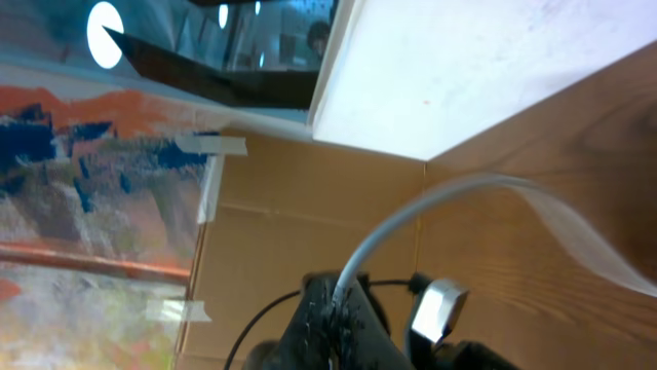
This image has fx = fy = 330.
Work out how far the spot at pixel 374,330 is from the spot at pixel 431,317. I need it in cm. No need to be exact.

22 centimetres.

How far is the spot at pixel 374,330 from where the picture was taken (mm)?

65 millimetres.

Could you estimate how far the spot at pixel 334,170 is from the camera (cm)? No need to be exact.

94 centimetres.

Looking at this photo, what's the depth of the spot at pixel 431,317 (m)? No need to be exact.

0.26 metres.

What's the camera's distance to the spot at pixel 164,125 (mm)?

884 millimetres.

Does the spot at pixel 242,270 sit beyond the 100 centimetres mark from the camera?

Nope.

